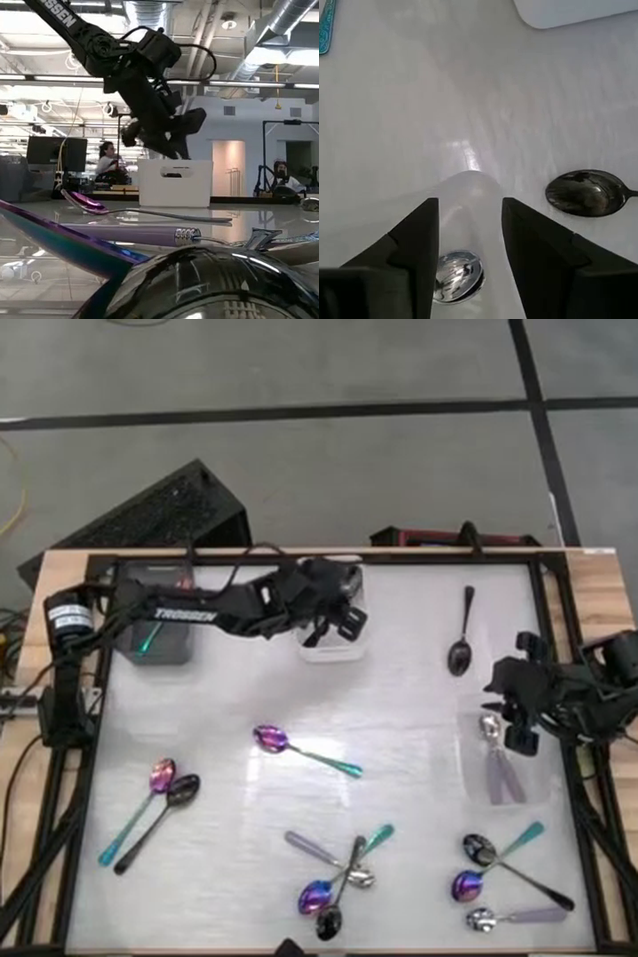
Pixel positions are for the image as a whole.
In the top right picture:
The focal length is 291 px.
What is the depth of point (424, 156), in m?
0.273
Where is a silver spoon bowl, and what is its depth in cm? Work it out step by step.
Position in the image: (458, 269)
Opposite edges: (458, 251), (458, 301)
Size in the image = 301 - 251 = 50 px
True size: about 3.7 cm
Distance from the camera = focal length * true size / size in the image = 291 * 3.7 / 50 = 21.5 cm
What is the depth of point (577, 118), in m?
0.292
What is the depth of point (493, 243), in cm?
25.7
